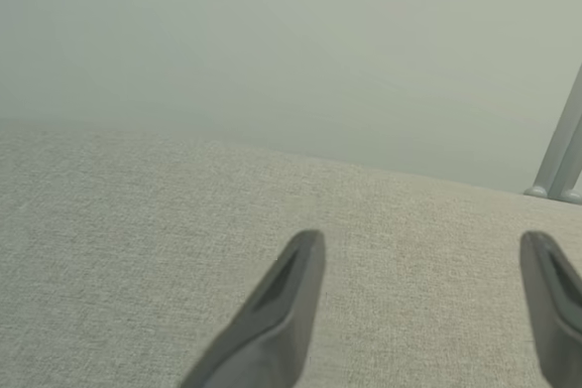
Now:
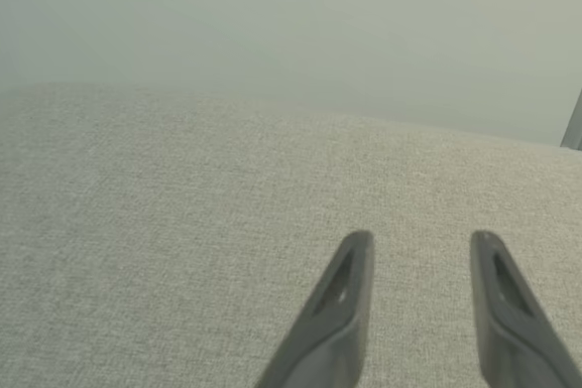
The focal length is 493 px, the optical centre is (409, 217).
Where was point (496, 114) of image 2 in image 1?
[469, 152]
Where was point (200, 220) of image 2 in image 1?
[135, 294]
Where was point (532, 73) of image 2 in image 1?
[505, 112]
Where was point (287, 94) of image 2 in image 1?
[254, 126]
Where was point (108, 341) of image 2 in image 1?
out of view
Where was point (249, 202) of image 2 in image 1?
[193, 271]
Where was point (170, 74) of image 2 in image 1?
[131, 102]
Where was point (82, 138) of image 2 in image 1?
[13, 190]
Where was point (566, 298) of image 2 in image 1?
[535, 386]
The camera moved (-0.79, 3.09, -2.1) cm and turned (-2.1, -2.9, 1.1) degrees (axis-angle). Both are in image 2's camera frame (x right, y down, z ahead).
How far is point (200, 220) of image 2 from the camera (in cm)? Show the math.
Match in image 1: (135, 294)
Lens distortion: small
Corrected for the turn = (135, 294) rotated by (2.1, 2.9, -1.1) degrees = (169, 279)
Shift in y = 279 - 220 = 59 px
Pixels from centre = 279 - 217 = 62 px
Depth = (focal length · move down - pixels from centre · move ahead) / shift = (493 · 3.09 - 62 · (-2.1)) / 59 = (1523.37 - (-130.2)) / 59 = 1653.57 / 59 = 28.0 cm
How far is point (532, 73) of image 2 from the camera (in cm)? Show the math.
Match in image 1: (505, 112)
Lens distortion: small
Corrected for the turn = (505, 112) rotated by (2.1, 2.9, -1.1) degrees = (530, 90)
Shift in y = 90 - 73 = 17 px
Pixels from centre = 90 - 217 = -127 px
Depth = (focal length · move down - pixels from centre · move ahead) / shift = (493 · 3.09 - (-127) · (-2.1)) / 17 = (1523.37 - 266.7) / 17 = 1256.67 / 17 = 73.9 cm
